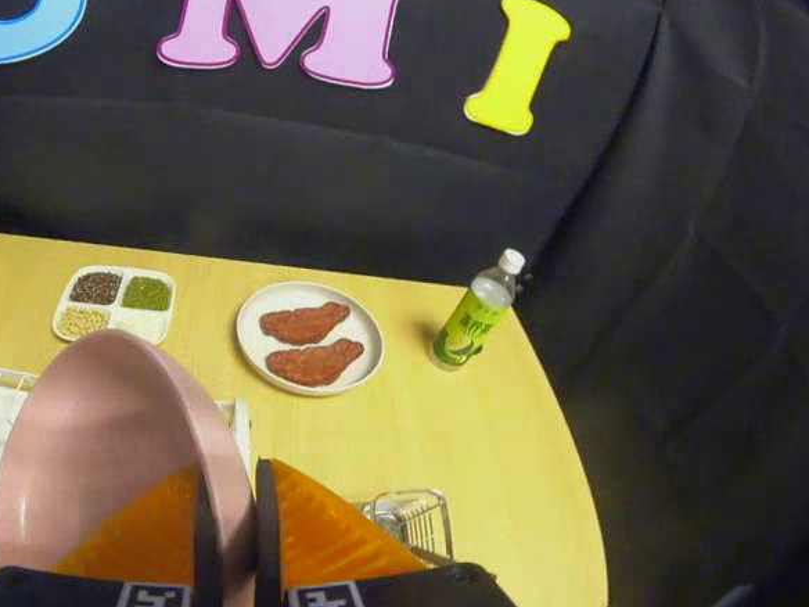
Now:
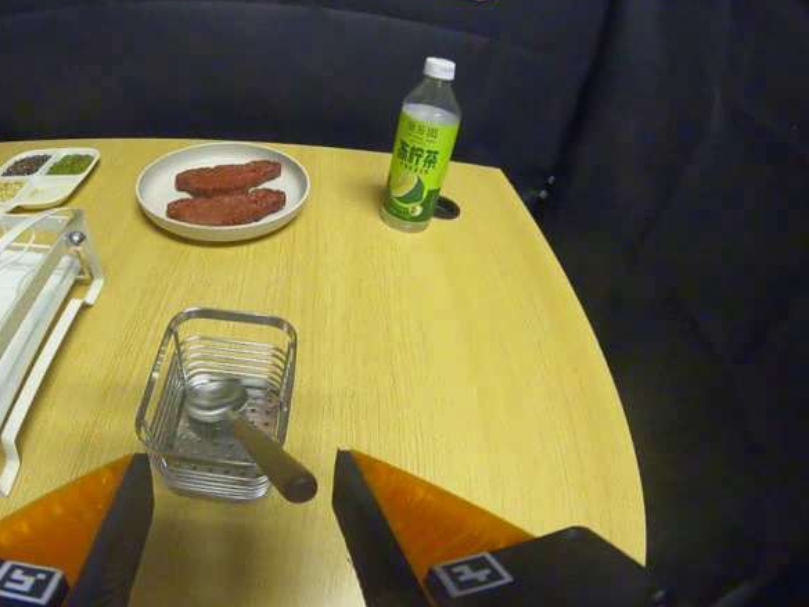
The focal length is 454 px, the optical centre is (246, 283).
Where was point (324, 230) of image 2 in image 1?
[392, 376]
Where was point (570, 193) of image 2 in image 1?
[541, 300]
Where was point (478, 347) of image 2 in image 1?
[506, 469]
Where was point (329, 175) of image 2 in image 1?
[384, 314]
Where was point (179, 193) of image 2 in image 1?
[270, 340]
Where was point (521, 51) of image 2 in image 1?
[533, 181]
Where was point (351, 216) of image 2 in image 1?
[408, 359]
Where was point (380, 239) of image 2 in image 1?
[432, 380]
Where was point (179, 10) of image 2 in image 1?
[253, 125]
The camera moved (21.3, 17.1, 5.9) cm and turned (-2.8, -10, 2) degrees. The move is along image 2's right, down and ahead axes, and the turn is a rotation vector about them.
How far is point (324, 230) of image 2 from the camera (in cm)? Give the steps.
In image 1: (392, 376)
Lens distortion: too large to triangulate
Depth by eye ≈ 46.8 cm
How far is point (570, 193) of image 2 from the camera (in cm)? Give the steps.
In image 1: (541, 300)
Lens distortion: too large to triangulate
Depth by eye ≈ 73.9 cm
